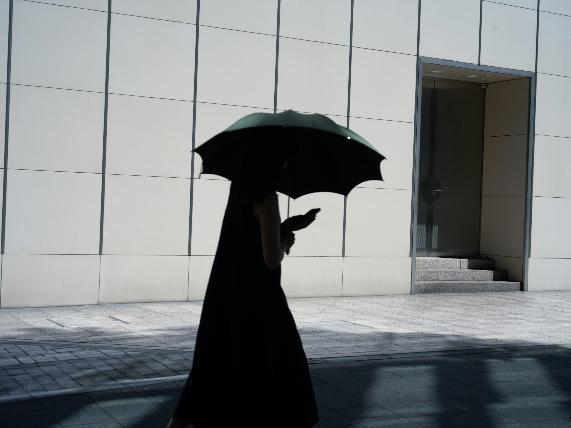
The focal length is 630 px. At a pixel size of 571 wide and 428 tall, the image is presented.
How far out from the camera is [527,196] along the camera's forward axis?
513 inches

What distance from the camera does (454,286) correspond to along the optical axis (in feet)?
40.9

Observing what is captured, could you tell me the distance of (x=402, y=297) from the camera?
38.0 ft

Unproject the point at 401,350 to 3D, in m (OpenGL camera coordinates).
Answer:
(1.20, -1.42, -6.57)

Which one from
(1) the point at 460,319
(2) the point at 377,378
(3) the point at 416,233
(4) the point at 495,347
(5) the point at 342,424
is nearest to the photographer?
(5) the point at 342,424

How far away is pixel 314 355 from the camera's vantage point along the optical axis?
6.19m

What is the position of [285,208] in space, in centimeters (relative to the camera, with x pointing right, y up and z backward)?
(1, 10, -1084)

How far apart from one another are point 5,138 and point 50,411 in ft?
19.4

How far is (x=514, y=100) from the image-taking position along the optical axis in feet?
44.2

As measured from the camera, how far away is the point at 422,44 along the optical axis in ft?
39.3

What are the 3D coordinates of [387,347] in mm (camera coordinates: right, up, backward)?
(1090, -1428, -6762)

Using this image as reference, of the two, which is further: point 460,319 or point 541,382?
point 460,319

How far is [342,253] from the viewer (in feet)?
36.9

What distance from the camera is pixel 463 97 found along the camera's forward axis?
46.2 ft

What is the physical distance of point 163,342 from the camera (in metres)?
6.80

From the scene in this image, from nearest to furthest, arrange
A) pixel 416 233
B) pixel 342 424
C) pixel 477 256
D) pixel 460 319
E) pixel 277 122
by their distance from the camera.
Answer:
pixel 277 122
pixel 342 424
pixel 460 319
pixel 416 233
pixel 477 256

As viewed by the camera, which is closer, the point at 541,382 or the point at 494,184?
the point at 541,382

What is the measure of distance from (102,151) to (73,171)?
518 mm

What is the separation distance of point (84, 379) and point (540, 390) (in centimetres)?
366

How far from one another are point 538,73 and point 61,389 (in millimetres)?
11688

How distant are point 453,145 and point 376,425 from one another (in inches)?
423

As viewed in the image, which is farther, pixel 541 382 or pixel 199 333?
pixel 541 382

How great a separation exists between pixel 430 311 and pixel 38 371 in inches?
248
